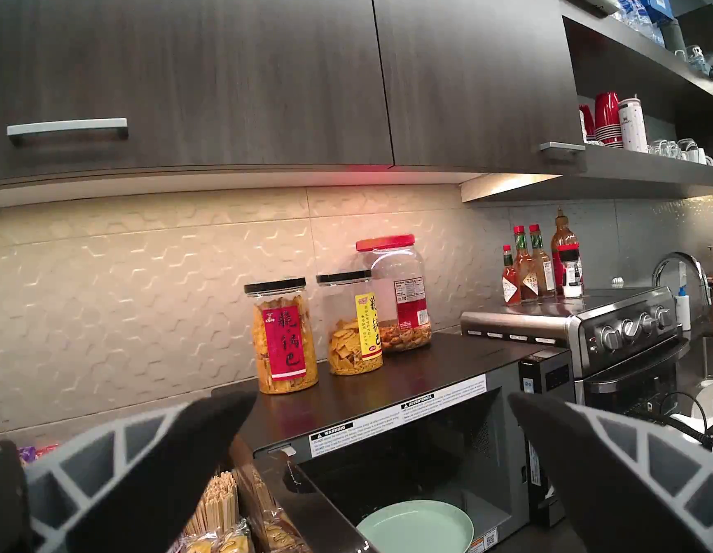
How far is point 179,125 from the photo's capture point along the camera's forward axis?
40.6cm

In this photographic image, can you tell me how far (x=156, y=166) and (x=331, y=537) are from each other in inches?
14.59

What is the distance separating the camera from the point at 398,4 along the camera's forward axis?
0.54 meters

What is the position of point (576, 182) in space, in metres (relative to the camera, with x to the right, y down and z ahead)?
(0.501, -0.218, 0.870)

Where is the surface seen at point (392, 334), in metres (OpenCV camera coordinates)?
(0.069, 0.109, 0.764)

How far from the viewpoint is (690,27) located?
1.52 meters

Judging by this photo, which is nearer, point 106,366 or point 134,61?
point 134,61

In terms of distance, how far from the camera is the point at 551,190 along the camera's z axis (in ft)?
3.20

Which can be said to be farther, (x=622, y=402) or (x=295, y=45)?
(x=622, y=402)

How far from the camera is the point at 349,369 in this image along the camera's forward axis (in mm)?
663

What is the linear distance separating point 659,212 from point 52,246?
2.10m

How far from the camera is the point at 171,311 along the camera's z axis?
0.72 metres

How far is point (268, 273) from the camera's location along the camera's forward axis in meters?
0.80

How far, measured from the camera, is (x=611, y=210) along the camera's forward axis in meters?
1.40

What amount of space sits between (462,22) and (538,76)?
18.4cm

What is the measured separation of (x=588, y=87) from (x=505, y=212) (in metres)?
0.56

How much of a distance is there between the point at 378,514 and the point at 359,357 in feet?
0.86

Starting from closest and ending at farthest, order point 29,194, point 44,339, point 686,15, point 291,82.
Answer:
point 291,82, point 29,194, point 44,339, point 686,15

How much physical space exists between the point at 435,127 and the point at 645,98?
1.31 meters

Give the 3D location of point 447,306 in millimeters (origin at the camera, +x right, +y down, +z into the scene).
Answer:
(230, 74, 1005)

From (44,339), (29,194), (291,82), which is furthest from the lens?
(44,339)

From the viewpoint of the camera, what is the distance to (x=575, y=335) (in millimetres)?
647

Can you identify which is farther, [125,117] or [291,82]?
[291,82]
